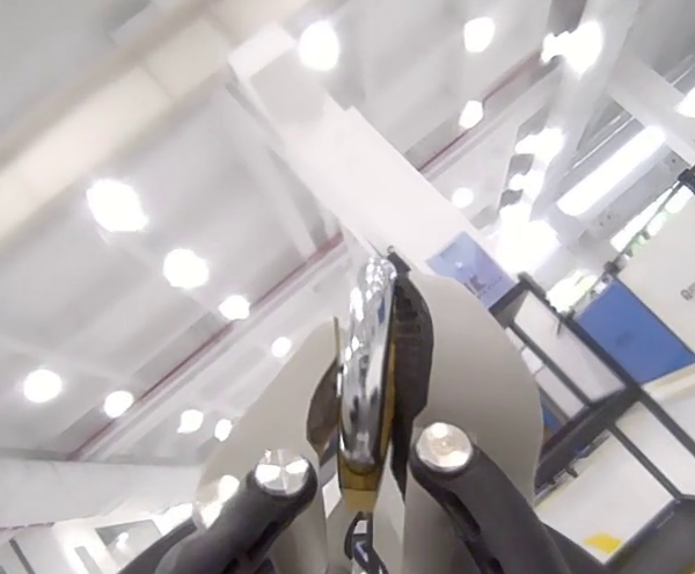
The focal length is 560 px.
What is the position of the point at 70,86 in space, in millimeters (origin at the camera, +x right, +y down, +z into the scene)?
(-1291, -928, 2688)

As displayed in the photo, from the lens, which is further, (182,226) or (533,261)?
(533,261)

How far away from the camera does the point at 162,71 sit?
2.703m

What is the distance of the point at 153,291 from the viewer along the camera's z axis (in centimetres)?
427.0

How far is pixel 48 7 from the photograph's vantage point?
255.2 cm

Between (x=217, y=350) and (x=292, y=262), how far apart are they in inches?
43.14

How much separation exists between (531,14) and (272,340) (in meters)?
3.682

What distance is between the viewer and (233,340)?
527.8 cm

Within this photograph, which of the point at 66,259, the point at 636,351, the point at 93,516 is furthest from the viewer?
the point at 93,516

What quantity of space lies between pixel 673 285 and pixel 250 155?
115.54 inches

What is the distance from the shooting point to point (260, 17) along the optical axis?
8.861 ft

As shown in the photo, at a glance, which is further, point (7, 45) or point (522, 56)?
point (522, 56)

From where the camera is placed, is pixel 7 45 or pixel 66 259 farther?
pixel 66 259

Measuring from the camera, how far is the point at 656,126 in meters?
4.804

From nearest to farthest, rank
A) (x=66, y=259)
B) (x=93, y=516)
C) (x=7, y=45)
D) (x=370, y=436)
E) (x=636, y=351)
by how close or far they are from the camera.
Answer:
(x=370, y=436) < (x=7, y=45) < (x=66, y=259) < (x=636, y=351) < (x=93, y=516)

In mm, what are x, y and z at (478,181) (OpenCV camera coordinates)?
(1270, -1038, 5492)

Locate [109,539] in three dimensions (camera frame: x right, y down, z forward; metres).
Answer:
(-2.483, 2.604, 5.679)

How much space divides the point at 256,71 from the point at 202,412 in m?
4.138

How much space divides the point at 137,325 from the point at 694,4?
218.05 inches

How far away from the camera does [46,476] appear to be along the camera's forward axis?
184.01 inches

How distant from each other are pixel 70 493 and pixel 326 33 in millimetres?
4318

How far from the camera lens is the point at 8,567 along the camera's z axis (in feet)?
16.264

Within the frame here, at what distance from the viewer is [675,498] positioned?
139.2 centimetres
